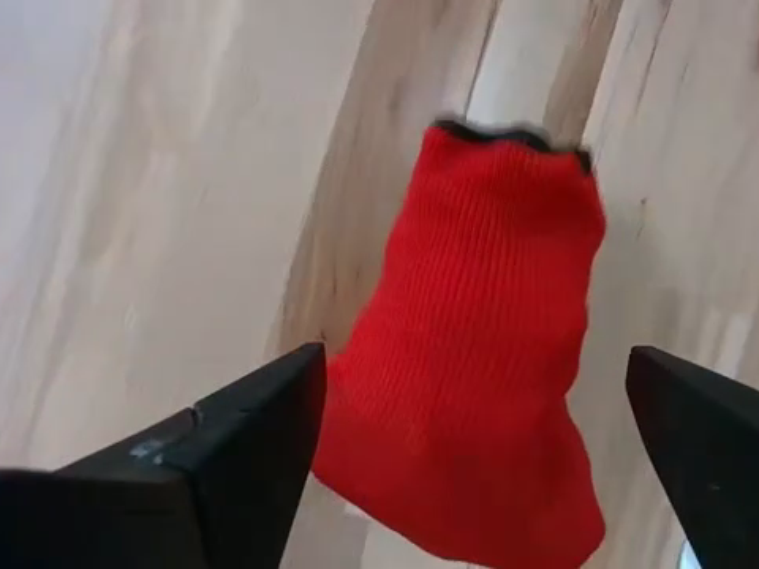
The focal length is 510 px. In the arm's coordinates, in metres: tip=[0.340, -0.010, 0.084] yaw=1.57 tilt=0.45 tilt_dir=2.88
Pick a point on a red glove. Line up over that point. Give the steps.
Red glove: at (475, 331)
Spot straight below the gripper: (463, 371)
Gap right in the picture ≈ 0.003 m
Gap up in the picture ≈ 0.010 m
Picture right, in the arm's axes = (cos(yaw), sin(yaw)) = (cos(1.57), sin(1.57)) = (0.001, 1.000)
Picture up, in the arm's axes = (-sin(yaw), cos(yaw)) = (-1.000, 0.001)
Move = gap right * picture right + gap up * picture up = 0.003 * (0.001, 1.000) + 0.010 * (-1.000, 0.001) = (-0.010, 0.003) m
New position = tip + move = (0.340, -0.010) + (-0.010, 0.003) = (0.330, -0.007) m
Distance to move = sqrt((-0.010)^2 + 0.003^2) = 0.010 m
Lined up already (within 0.02 m)? 0.010 < 0.02, so yes
